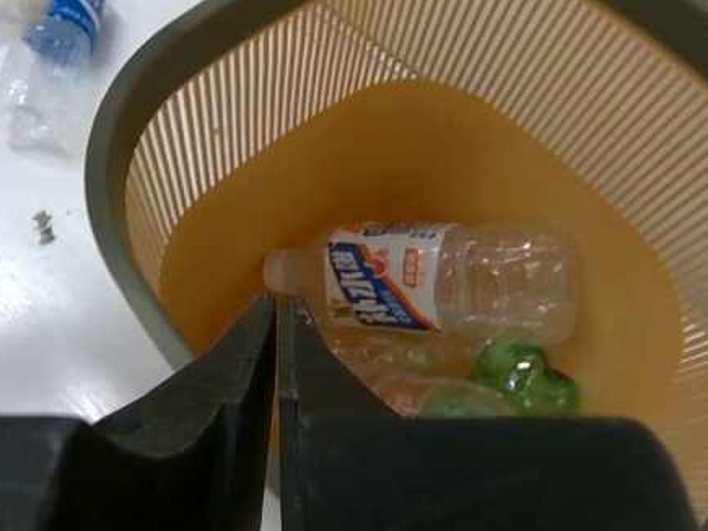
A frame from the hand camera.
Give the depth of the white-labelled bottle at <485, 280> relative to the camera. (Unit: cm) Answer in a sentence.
The white-labelled bottle at <485, 280> has a depth from the camera of 35.6 cm.

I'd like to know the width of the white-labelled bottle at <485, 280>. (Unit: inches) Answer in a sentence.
A gripper closing on the white-labelled bottle at <485, 280> needs an opening of about 2.5 in.

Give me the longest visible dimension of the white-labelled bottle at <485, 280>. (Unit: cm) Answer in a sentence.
The length of the white-labelled bottle at <485, 280> is about 19.6 cm.

